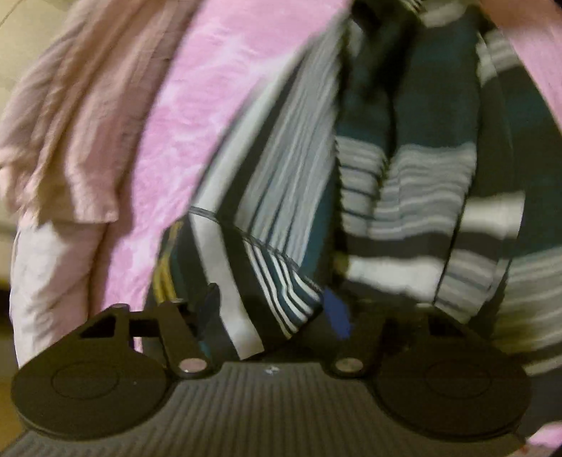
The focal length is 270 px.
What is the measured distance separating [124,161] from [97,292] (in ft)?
0.81

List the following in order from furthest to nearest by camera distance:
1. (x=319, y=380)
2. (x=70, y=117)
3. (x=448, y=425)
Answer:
(x=70, y=117)
(x=319, y=380)
(x=448, y=425)

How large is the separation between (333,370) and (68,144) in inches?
19.14

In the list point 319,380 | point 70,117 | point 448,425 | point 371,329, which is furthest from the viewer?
point 70,117

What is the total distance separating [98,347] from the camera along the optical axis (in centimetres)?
6.0

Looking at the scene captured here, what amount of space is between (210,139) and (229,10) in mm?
331

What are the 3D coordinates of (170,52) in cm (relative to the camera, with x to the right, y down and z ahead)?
(-23.2, -37.8, 44.4)

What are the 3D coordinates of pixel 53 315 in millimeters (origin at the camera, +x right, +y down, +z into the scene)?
(-397, 149, 319)

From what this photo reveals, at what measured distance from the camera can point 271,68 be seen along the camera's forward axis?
284mm

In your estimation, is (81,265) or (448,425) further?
(81,265)

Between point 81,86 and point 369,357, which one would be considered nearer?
point 369,357

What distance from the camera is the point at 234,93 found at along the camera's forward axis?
12.16 inches

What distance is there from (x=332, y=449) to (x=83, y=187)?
451 mm

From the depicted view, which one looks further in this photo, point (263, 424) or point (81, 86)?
point (81, 86)

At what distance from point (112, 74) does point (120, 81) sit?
2.6cm

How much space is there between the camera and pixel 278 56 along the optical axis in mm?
284

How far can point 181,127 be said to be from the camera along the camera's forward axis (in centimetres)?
35.7

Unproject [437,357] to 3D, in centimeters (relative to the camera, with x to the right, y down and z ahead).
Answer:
(4.5, 3.6, 6.0)

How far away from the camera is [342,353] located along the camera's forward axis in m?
0.07

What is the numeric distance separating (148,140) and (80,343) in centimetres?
42.8

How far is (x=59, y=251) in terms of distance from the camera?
329 millimetres

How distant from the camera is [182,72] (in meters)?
0.40

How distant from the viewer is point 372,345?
0.232 feet
